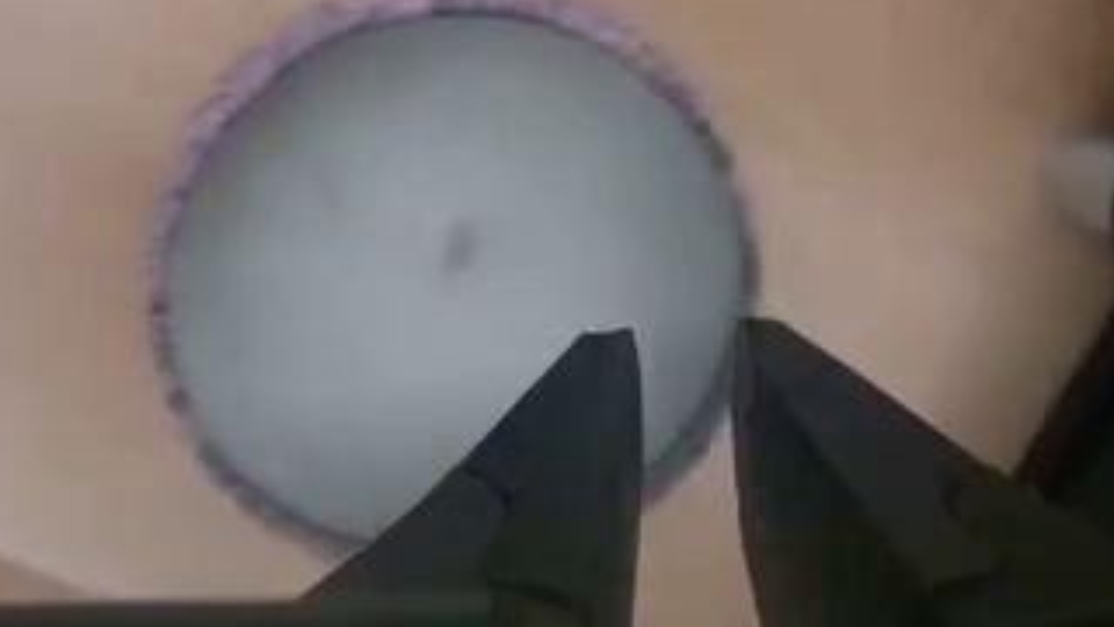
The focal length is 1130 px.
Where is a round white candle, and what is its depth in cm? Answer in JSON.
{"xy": [464, 203], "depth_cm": 14.5}
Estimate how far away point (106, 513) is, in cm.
14.2
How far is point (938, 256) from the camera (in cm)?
15.6
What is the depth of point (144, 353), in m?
0.139
